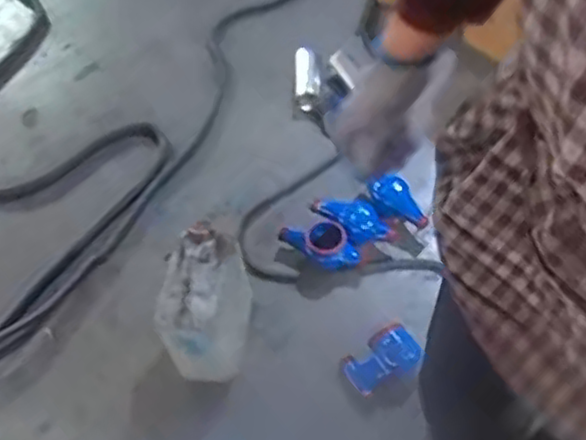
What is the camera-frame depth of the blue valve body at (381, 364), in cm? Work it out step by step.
Opposite edges: (352, 384), (412, 336)
Real size parallel to the image plane ≈ 14.1 cm
Apparent size = √((412 − 352)² + (384 − 336)²) = 77 px
Focal length ≈ 710 px
Distance = focal length × real size ÷ apparent size = 710 × 14.1 ÷ 77 = 130.0 cm
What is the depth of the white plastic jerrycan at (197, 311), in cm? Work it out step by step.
Opposite edges: (210, 223), (187, 379)
Real size parallel to the image plane ≈ 27.6 cm
Apparent size = √((210 − 187)² + (379 − 223)²) = 158 px
Distance = focal length × real size ÷ apparent size = 710 × 27.6 ÷ 158 = 124.0 cm
